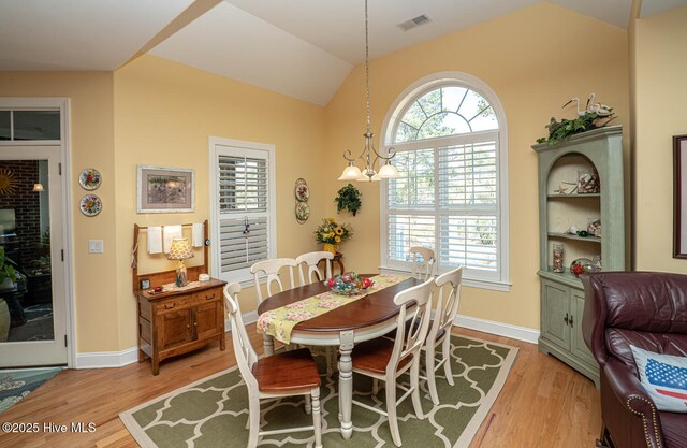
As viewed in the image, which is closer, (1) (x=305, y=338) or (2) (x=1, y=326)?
(1) (x=305, y=338)

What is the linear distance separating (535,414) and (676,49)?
2844 mm

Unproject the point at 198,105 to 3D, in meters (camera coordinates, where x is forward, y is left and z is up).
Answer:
(3.99, 1.68, 1.36)

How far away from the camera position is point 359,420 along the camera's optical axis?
8.14 feet

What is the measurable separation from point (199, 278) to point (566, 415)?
3.57 meters

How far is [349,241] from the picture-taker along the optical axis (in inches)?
212

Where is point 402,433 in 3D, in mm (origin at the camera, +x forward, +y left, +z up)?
(2324, -394, -1409)

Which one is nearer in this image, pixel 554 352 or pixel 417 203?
pixel 554 352

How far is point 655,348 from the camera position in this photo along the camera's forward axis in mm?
2055

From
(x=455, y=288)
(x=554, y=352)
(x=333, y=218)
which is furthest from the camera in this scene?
(x=333, y=218)

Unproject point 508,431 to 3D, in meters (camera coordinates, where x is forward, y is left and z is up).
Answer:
(2.34, -1.12, -1.41)

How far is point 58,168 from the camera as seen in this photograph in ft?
11.0

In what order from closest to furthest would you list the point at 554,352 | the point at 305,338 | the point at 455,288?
the point at 305,338, the point at 455,288, the point at 554,352

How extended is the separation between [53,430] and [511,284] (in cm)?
430

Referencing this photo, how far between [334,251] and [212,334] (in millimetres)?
2192

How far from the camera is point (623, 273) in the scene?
89.7 inches

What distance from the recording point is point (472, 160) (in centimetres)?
413

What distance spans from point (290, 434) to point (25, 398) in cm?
236

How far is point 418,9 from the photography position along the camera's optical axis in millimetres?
3682

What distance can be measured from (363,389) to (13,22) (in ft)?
12.2

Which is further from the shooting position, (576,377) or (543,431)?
(576,377)

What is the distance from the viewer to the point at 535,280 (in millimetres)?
3738

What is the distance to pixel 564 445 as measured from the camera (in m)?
2.20
